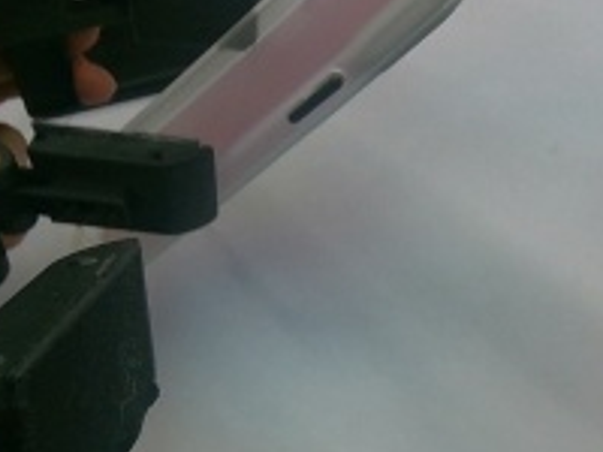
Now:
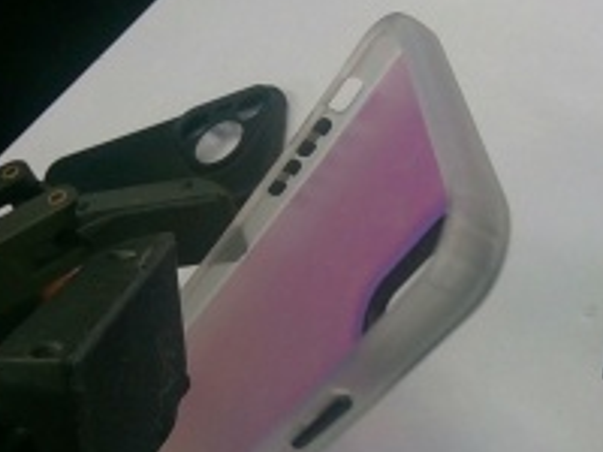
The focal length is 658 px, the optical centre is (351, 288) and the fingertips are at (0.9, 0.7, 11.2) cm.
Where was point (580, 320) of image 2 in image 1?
[544, 155]
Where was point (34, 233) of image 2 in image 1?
out of view
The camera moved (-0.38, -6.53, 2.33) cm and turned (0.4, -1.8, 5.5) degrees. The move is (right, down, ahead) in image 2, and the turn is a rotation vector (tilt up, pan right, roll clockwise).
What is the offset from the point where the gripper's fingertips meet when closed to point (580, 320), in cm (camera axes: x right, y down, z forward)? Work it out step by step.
In image 1: (544, 155)
Lens distortion: small
Without the rotation = (544, 155) rotated by (-0.4, 1.8, -5.5) degrees = (553, 140)
Parallax in y = 140 − 320 = -180 px
Pixels from centre = 140 − 288 = -148 px
Depth = (focal length × move down − pixels from centre × move ahead) ÷ parallax = (658 × (-6.53) − (-148) × 2.33) ÷ (-180) = (-4296.74 − (-344.84)) ÷ (-180) = -3951.9 ÷ (-180) = 22.0 cm
Right of the camera = (x − centre x) × depth ÷ focal length = (580 − 351) × 22.0 ÷ 658 = 7.7 cm
Down from the camera = (y − centre y) × depth ÷ focal length = (320 − 288) × 22.0 ÷ 658 = 1.1 cm
Offset = (right, down, depth) − fingertips = (7.7, 1.1, 22.0) − (0.9, 0.7, 11.2) = (6.8, 0.4, 10.8) cm
If I closed now, would that point be between the fingertips? no
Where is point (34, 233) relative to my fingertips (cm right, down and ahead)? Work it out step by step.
In image 1: out of view, so can't triangulate
Estimated depth ≈ 15.9 cm
Right of the camera = (x − centre x) × depth ÷ focal length = (34 − 351) × 15.9 ÷ 658 = -7.7 cm
Down from the camera = (y − centre y) × depth ÷ focal length = (233 − 288) × 15.9 ÷ 658 = -1.3 cm
Offset = (right, down, depth) − fingertips = (-7.7, -1.3, 15.9) − (0.9, 0.7, 11.2) = (-8.6, -2.0, 4.7) cm
If I closed now, would that point be between the fingertips? no
